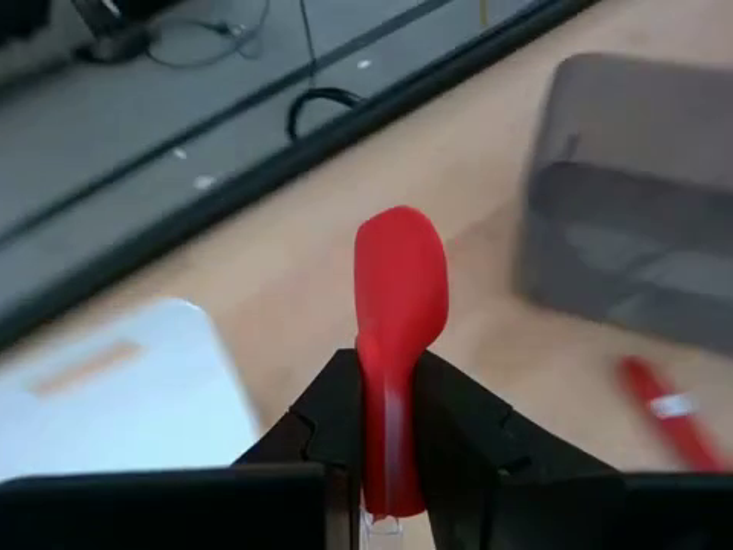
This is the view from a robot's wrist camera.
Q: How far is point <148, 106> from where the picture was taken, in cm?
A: 173.4 cm.
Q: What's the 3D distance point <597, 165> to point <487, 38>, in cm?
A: 14.7 cm.
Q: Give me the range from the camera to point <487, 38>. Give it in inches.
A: 16.3 in.
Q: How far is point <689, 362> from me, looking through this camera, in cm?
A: 28.2 cm.
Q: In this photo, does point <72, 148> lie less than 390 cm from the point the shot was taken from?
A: Yes.
